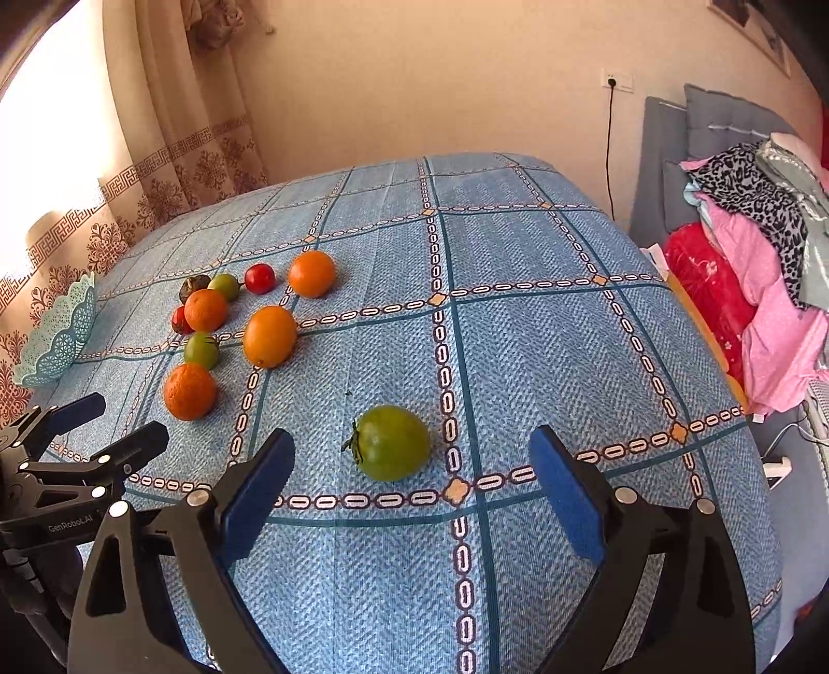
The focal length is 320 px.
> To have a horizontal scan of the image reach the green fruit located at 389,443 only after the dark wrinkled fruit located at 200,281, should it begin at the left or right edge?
left
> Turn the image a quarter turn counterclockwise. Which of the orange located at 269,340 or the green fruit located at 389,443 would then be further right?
the green fruit
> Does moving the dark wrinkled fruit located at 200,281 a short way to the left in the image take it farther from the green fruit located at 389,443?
yes
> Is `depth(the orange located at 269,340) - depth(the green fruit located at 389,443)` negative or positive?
positive
